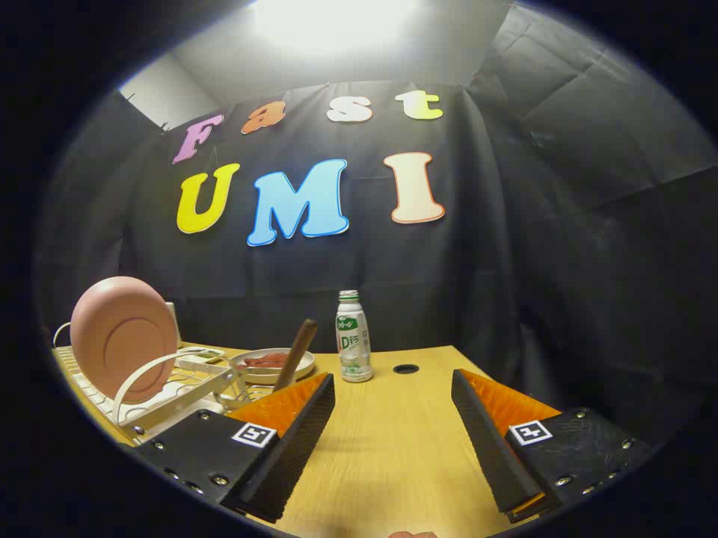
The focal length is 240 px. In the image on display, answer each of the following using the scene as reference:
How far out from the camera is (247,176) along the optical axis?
0.816 m

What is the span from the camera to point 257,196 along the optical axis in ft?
2.599

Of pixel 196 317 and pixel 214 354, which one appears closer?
pixel 214 354

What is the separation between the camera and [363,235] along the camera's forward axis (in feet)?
2.386

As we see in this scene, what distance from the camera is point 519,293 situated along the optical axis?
625 millimetres

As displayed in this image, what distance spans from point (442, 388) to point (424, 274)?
16.90 inches

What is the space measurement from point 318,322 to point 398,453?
0.532m

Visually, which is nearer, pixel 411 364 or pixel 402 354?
pixel 411 364

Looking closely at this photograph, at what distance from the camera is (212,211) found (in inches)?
31.24

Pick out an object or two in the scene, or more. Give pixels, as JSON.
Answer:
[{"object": "white wire dish rack", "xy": [157, 400]}, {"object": "pink plate", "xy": [123, 336]}, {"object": "wire basket", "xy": [247, 390]}, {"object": "brown spoon handle", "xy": [296, 351]}]

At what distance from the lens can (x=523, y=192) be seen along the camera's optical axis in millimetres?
602

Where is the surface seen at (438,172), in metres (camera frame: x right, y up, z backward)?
(0.262, 0.389, -0.755)

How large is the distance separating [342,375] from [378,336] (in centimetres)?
27.0

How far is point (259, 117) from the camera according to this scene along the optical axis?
899mm

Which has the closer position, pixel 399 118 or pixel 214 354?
pixel 214 354

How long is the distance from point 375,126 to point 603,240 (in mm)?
906

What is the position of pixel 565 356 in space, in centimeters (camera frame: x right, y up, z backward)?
(52.9, -26.1, -42.9)

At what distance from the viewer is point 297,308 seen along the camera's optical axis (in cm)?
69.5
